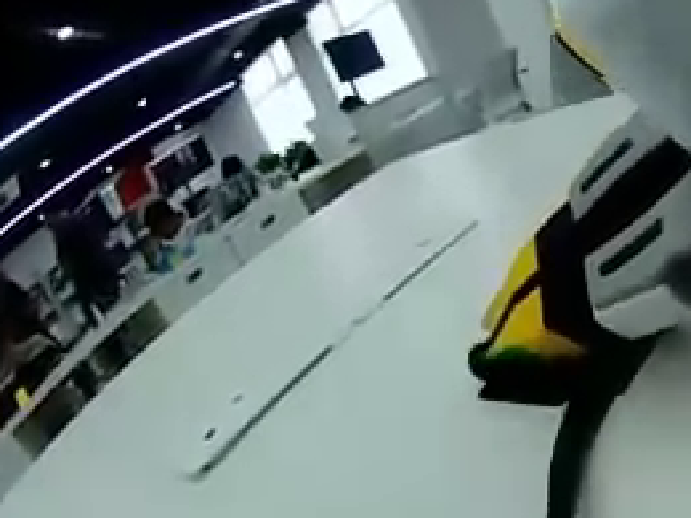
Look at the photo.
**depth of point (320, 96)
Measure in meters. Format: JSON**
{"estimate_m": 6.51}

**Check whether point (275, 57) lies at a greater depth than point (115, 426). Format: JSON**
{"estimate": true}

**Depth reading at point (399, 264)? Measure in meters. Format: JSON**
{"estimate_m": 0.46}

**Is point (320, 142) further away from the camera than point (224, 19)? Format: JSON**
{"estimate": false}

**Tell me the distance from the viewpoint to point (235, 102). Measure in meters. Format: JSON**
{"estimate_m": 7.00}

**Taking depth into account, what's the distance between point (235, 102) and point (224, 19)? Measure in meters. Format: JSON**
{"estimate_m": 1.82}

